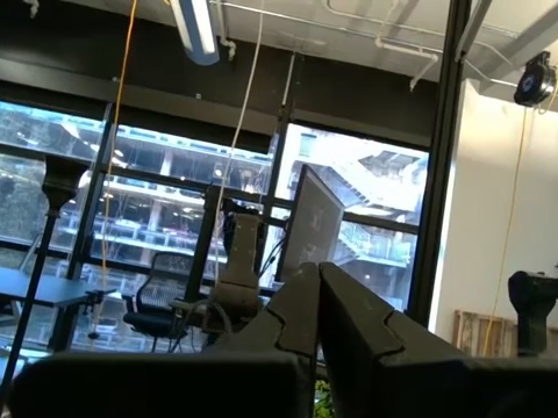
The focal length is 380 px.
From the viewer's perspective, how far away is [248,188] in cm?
360.9

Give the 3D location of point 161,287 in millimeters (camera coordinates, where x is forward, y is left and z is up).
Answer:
(3428, 1079, -717)

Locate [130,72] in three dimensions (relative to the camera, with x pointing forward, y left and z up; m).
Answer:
(3.629, 1.431, 1.318)

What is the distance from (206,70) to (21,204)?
2138mm

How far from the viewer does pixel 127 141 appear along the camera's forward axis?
3589 mm

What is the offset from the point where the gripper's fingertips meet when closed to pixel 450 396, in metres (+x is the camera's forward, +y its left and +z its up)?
(-0.072, -0.007, 0.001)

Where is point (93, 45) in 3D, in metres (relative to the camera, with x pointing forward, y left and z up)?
(3.589, 1.774, 1.562)

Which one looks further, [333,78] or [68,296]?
[333,78]

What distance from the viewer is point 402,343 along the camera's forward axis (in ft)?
0.20

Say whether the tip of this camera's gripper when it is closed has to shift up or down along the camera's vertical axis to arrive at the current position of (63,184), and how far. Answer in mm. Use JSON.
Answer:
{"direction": "up", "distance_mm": 39}

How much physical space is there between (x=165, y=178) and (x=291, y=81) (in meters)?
1.53

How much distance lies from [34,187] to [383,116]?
3.38 metres

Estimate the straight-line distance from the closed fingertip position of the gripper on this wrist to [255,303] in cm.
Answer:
45.5

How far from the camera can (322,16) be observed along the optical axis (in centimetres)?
325.7

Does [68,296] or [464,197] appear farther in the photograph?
[464,197]

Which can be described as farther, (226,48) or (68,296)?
(226,48)

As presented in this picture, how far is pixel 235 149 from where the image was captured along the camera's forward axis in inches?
142.77

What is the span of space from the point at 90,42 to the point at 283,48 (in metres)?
1.85

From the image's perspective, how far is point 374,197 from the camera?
3606mm

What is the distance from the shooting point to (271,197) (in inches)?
140.22

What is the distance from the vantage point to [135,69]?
3638 millimetres

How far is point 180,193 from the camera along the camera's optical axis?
3.57m

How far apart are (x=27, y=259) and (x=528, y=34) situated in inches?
171.87

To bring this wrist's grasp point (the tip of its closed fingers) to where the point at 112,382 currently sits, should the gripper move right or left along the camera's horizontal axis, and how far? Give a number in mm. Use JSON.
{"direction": "left", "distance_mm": 26}

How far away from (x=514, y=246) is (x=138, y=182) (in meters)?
3.47
